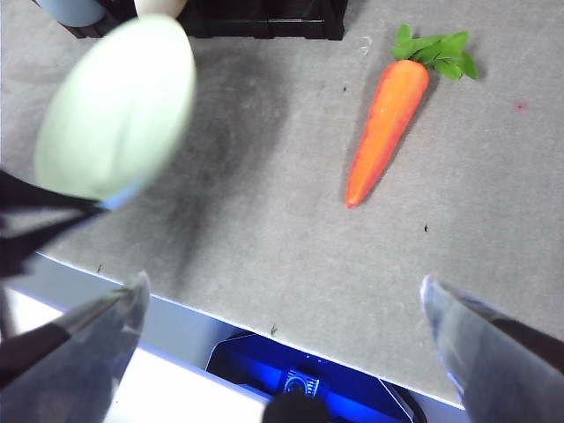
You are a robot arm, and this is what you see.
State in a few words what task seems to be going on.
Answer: moving a pale green dish
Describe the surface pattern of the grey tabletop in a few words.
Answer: mottled grey with small dark specks
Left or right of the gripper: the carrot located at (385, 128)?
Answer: right
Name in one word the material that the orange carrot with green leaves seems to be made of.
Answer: plastic
